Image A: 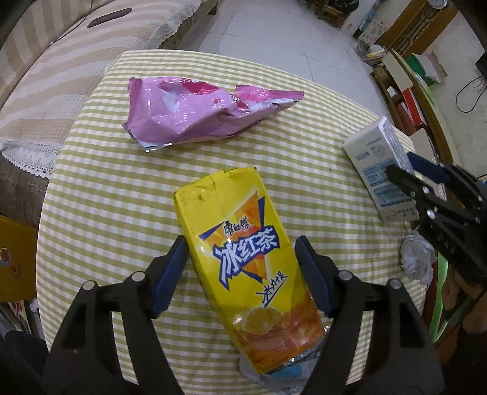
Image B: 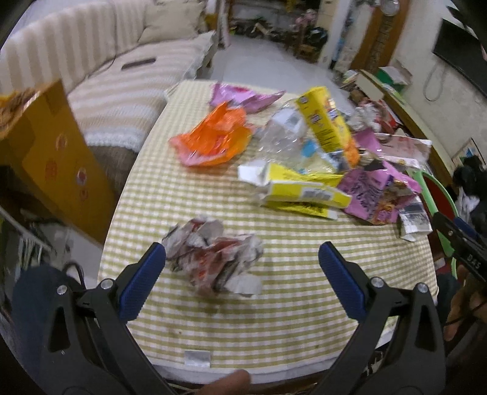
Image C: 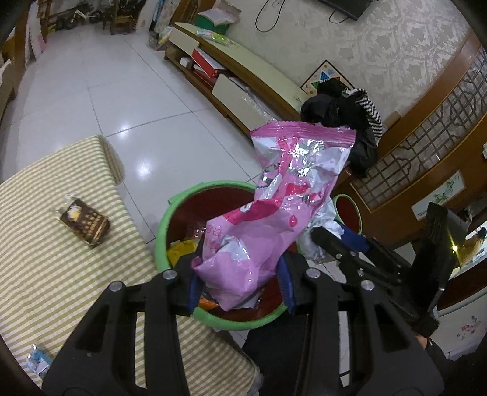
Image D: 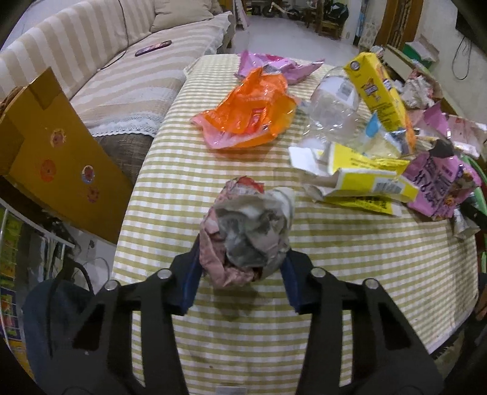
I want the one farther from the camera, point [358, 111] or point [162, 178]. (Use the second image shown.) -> It's point [358, 111].
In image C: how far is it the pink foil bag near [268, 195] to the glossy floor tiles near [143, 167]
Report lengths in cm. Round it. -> I'd say 85cm.
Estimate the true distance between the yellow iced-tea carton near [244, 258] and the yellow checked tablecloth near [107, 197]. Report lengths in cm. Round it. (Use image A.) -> Best guess: 12cm.
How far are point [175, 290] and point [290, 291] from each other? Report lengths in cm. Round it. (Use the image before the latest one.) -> Best guess: 5cm.
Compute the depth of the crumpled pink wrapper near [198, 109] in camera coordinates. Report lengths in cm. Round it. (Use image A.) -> I'd estimate 13cm.
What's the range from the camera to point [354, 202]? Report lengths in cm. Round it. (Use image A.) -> It's roughly 18cm from the lens.
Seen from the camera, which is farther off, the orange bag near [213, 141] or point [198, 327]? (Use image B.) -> The orange bag near [213, 141] is further away.
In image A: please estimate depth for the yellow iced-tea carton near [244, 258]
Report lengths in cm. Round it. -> Roughly 10cm from the viewpoint.
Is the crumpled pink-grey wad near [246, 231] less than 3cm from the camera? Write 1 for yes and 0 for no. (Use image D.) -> 0
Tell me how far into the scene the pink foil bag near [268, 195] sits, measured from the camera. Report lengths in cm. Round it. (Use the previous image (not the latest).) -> Estimated at 10cm.
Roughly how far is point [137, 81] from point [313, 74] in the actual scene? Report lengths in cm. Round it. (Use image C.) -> I'd say 130cm.
